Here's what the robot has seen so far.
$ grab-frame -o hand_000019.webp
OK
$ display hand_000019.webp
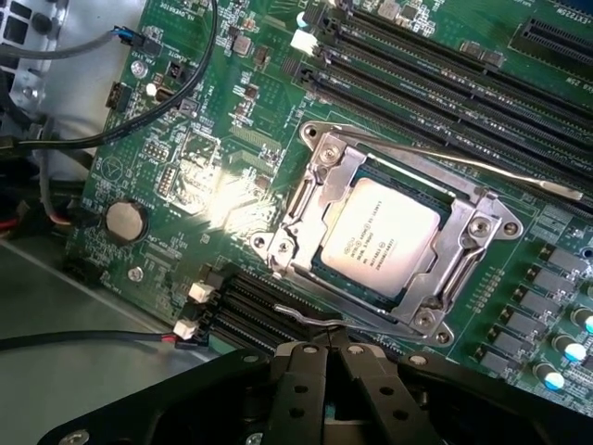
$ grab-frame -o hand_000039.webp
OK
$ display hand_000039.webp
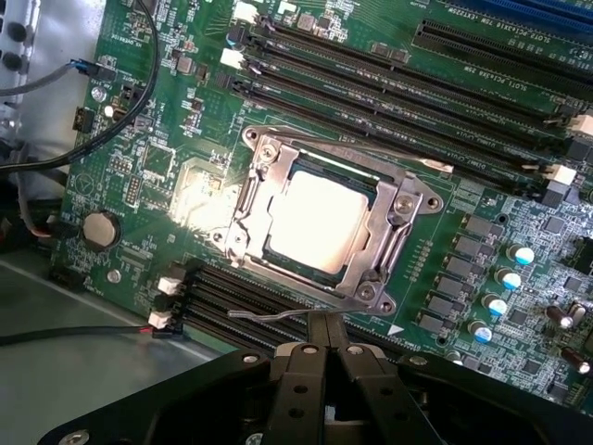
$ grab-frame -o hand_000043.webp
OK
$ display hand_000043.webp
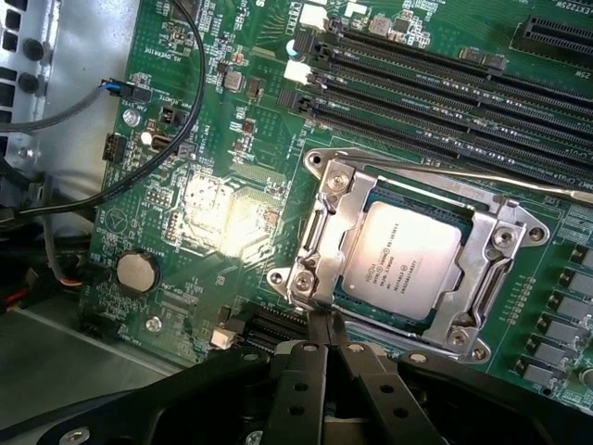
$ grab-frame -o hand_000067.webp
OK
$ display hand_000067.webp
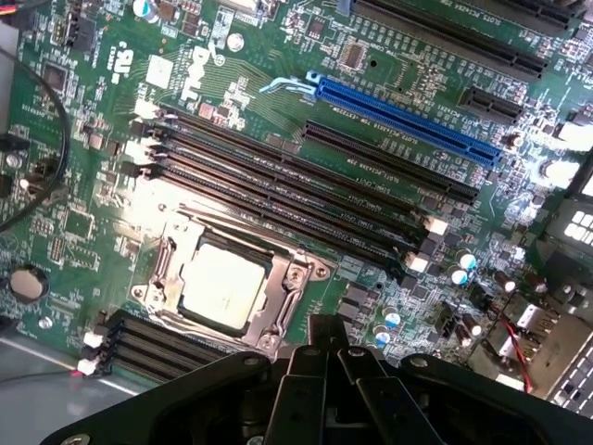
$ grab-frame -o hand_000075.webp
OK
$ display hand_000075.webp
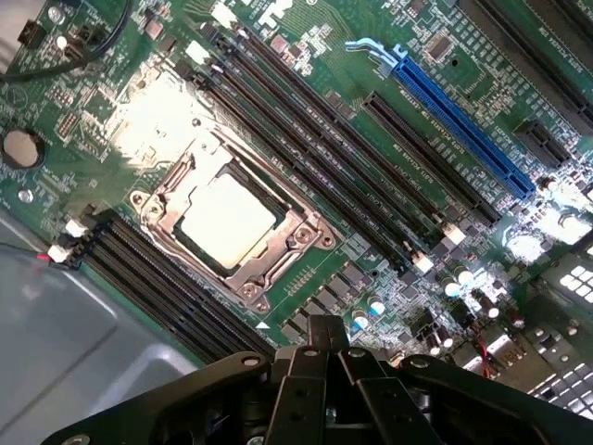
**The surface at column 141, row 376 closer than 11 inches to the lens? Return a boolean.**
True

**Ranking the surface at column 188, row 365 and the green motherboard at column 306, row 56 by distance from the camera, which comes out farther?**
The surface at column 188, row 365

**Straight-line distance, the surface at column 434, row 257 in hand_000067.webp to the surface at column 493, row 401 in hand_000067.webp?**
About 4.4 inches

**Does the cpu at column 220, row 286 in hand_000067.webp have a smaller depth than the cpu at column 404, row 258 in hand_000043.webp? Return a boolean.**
False

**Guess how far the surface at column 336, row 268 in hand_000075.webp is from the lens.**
About 8.0 inches

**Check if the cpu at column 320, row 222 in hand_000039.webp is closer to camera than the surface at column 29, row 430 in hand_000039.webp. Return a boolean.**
False

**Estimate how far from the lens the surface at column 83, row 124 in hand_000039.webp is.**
About 7.6 inches

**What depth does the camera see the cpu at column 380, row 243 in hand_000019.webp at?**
About 6.1 inches

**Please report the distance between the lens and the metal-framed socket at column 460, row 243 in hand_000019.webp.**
About 6.0 inches

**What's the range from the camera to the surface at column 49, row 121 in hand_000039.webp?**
About 8.6 inches

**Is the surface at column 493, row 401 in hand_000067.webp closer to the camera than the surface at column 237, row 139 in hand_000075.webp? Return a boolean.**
True

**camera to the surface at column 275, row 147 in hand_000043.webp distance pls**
About 6.2 inches

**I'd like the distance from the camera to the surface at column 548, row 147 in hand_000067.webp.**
About 6.8 inches

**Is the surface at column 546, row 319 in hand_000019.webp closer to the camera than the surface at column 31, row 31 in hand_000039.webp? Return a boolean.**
True

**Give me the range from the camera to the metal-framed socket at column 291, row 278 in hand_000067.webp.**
About 7.7 inches

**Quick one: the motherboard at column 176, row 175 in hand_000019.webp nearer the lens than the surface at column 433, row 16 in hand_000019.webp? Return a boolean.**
False

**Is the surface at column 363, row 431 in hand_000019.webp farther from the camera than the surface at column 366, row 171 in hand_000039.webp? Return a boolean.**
False

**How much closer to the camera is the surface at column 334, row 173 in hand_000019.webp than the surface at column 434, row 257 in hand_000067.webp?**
1.4 inches

